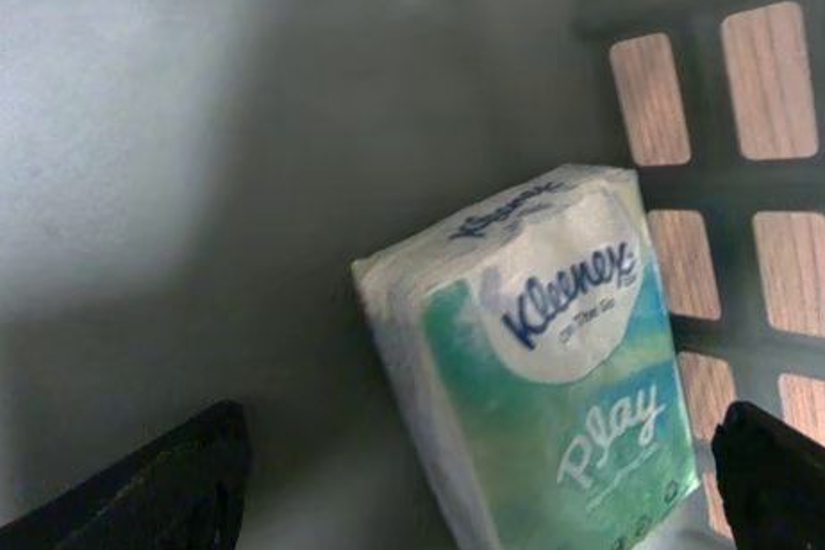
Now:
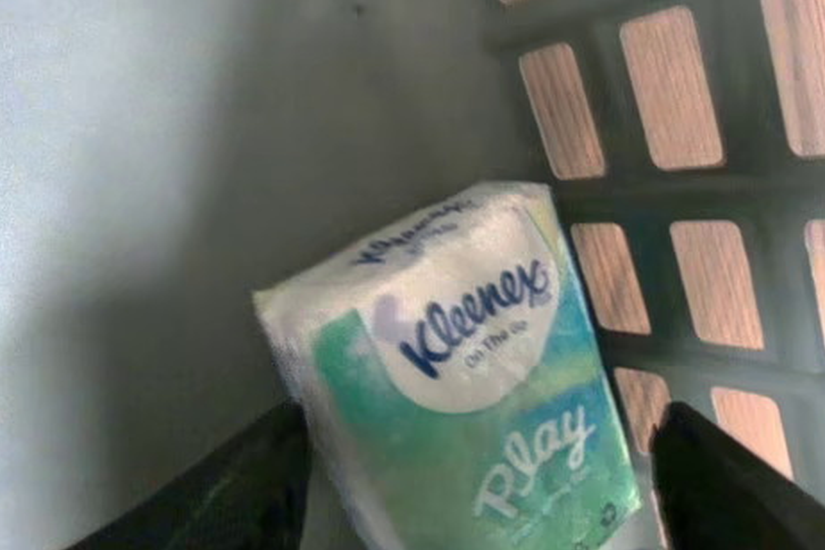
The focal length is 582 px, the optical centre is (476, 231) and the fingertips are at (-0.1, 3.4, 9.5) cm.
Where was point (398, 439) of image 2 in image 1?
[494, 405]
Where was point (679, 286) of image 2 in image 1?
[756, 274]
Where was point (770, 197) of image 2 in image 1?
out of view
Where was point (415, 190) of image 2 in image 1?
[497, 171]
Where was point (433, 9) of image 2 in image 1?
out of view
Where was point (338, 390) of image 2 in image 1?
[443, 356]
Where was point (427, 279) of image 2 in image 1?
[527, 254]
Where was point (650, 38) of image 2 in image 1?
[752, 32]
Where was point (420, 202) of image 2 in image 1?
[505, 182]
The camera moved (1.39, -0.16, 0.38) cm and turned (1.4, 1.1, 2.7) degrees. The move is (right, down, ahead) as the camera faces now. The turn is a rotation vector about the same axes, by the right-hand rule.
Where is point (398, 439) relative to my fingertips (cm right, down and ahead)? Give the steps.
Same point in image 1: (494, 405)
Lens distortion: small
With the camera's turn undone = (494, 405) rotated by (-1.4, -1.1, -2.7) degrees = (491, 420)
Shift in x = 491 - 398 = 93 px
Pixels from centre = 491 - 476 = 15 px
Depth = (focal length · move right - pixels from centre · move ahead) / shift = (582 · 1.39 - 15 · 0.38) / 93 = (808.98 - 5.7) / 93 = 803.28 / 93 = 8.6 cm
Right of the camera = (x - centre x) · depth / focal length = (398 - 476) · 8.6 / 582 = -1.2 cm
Down from the camera = (y - centre y) · depth / focal length = (439 - 231) · 8.6 / 582 = 3.1 cm
Offset = (right, down, depth) - fingertips = (-1.2, 3.1, 8.6) - (-0.1, 3.4, 9.5) = (-1.1, -0.3, -0.9) cm
Would the fingertips close on that exact spot? yes
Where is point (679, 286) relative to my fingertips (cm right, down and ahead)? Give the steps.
Same point in image 1: (756, 274)
Lens distortion: small
With the camera's turn undone = (756, 274) rotated by (-1.4, -1.1, -2.7) degrees = (745, 275)
Shift in x = 745 - 679 = 66 px
Pixels from centre = 745 - 476 = 269 px
Depth = (focal length · move right - pixels from centre · move ahead) / shift = (582 · 1.39 - 269 · 0.38) / 66 = (808.98 - 102.22) / 66 = 706.76 / 66 = 10.7 cm
Right of the camera = (x - centre x) · depth / focal length = (679 - 476) · 10.7 / 582 = 3.7 cm
Down from the camera = (y - centre y) · depth / focal length = (286 - 231) · 10.7 / 582 = 1.0 cm
Offset = (right, down, depth) - fingertips = (3.7, 1.0, 10.7) - (-0.1, 3.4, 9.5) = (3.8, -2.4, 1.2) cm
Would the fingertips close on that exact spot? no
